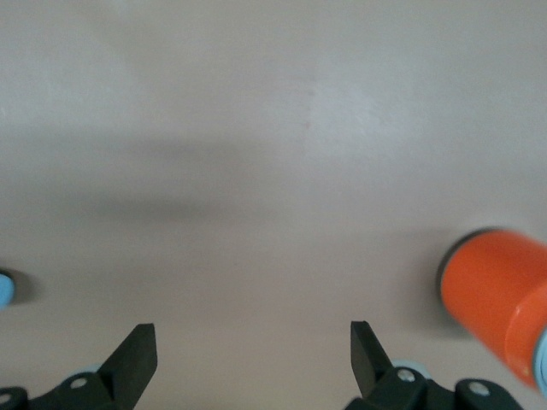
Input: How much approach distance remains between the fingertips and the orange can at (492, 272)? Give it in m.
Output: 0.290 metres
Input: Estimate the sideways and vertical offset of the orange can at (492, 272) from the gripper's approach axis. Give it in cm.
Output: right: 32.0 centimetres; down: 6.9 centimetres
